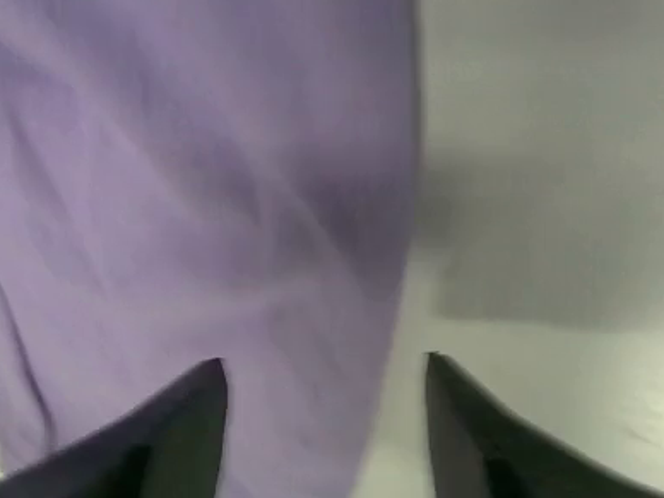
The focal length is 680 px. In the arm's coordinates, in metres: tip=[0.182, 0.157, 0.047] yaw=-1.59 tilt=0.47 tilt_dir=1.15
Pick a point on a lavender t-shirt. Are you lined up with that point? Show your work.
Lavender t-shirt: at (139, 125)
Spot straight below the gripper: (359, 312)
Error right in the image ≈ -0.050 m
Error up in the image ≈ 0.043 m
Image right, in the arm's axes = (cos(yaw), sin(yaw)) = (cos(-1.59), sin(-1.59)) = (-0.019, -1.000)
Image up, in the arm's axes = (-sin(yaw), cos(yaw)) = (1.000, -0.019)
Move = error right × image right + error up × image up = -0.050 × (-0.019, -1.000) + 0.043 × (1.000, -0.019) = (0.044, 0.049) m
New position = tip + move = (0.182, 0.157) + (0.044, 0.049) = (0.226, 0.206) m
Distance to move = √(0.044² + 0.049²) = 0.066 m
Lined up (within 0.02 m)? 0.066 ≥ 0.02, so no
